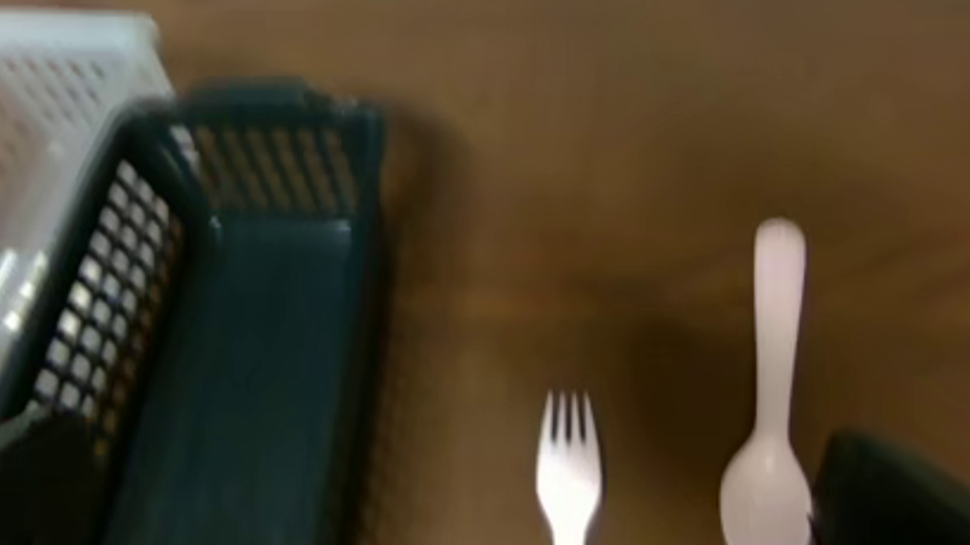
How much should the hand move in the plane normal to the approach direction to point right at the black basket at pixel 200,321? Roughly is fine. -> Move 12 centimeters left and 14 centimeters down.
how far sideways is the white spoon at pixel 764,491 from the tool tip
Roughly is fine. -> About 12 centimeters right, I think.
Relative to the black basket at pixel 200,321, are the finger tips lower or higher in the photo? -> The finger tips are lower in the photo.
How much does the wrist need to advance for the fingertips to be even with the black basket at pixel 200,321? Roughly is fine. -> About 24 centimeters, forward only.
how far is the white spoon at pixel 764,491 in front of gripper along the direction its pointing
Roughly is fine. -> 15 centimeters along the approach axis.
